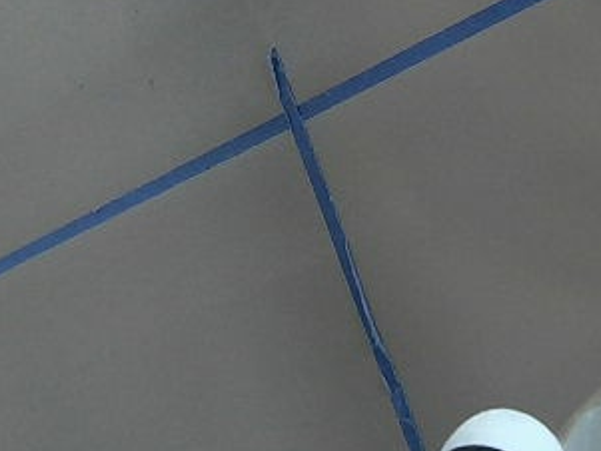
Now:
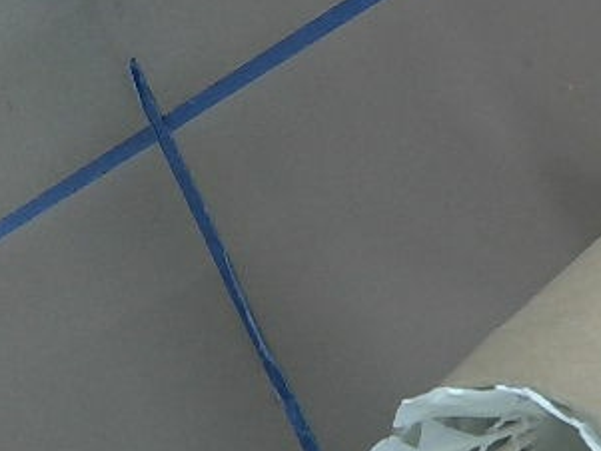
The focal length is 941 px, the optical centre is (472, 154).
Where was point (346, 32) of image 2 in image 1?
[485, 39]
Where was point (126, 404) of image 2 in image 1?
[236, 378]
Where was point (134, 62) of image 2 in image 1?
[275, 52]
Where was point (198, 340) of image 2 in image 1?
[312, 323]
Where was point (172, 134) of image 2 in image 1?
[305, 123]
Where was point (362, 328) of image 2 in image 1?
[474, 326]
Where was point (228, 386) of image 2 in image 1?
[337, 370]
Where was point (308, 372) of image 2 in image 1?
[417, 364]
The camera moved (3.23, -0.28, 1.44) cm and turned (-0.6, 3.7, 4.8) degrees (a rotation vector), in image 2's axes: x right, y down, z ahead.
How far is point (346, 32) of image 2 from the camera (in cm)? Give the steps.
In image 1: (485, 39)
Lens distortion: small
Corrected for the turn = (485, 39) rotated by (0.6, -3.7, -4.8) degrees = (414, 31)
Parallax in x = 414 - 346 = 68 px
Pixels from centre = 414 - 472 = -58 px
Depth = (focal length × move right - pixels from centre × move ahead) / parallax = (941 × 3.23 - (-58) × 1.44) / 68 = (3039.43 - (-83.52)) / 68 = 3122.95 / 68 = 45.9 cm
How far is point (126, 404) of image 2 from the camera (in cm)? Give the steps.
In image 1: (236, 378)
Lens distortion: small
Corrected for the turn = (236, 378) rotated by (0.6, -3.7, -4.8) degrees = (191, 393)
Parallax in x = 191 - 126 = 65 px
Pixels from centre = 191 - 472 = -281 px
Depth = (focal length × move right - pixels from centre × move ahead) / parallax = (941 × 3.23 - (-281) × 1.44) / 65 = (3039.43 - (-404.64)) / 65 = 3444.07 / 65 = 53.0 cm
